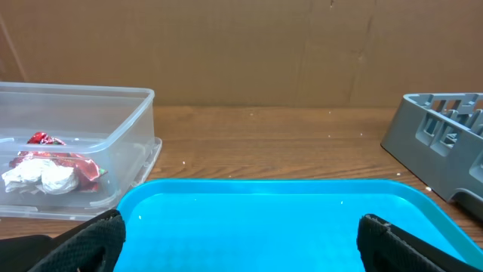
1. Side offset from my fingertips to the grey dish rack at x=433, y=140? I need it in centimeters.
right 29.6 cm
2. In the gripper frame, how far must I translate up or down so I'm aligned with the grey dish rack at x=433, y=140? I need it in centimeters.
down 9.8 cm
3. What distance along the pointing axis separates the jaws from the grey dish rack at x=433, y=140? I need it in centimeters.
26.4 cm
